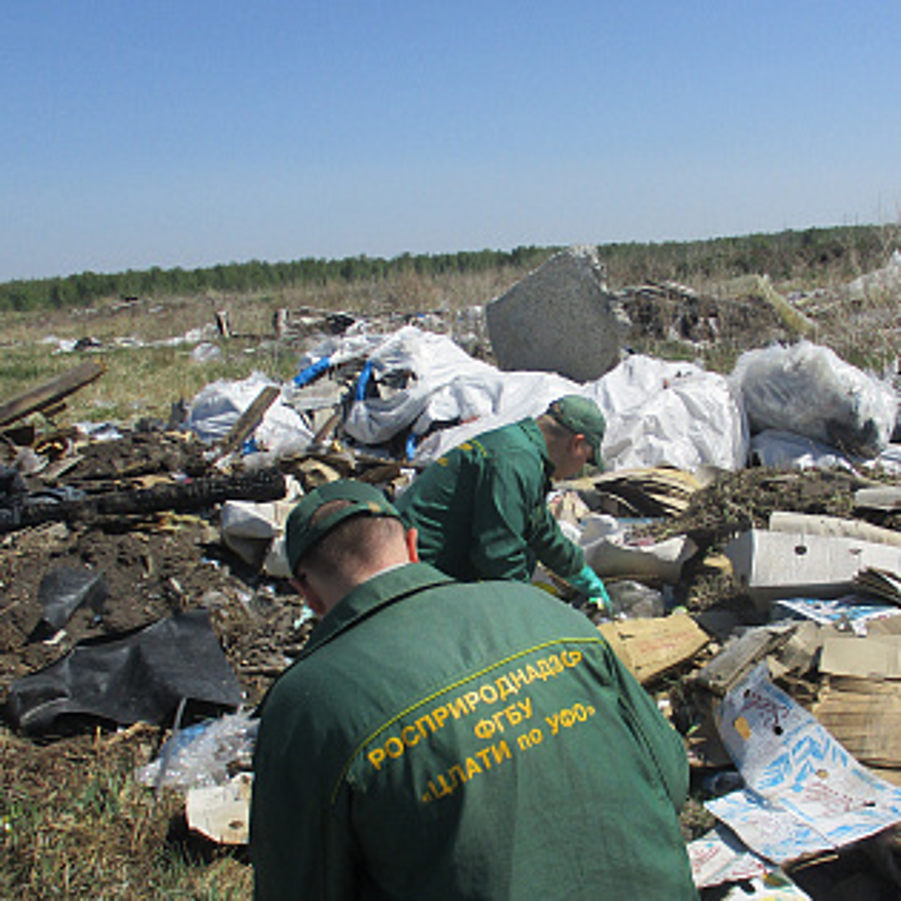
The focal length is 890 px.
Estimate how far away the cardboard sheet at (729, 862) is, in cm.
245.7
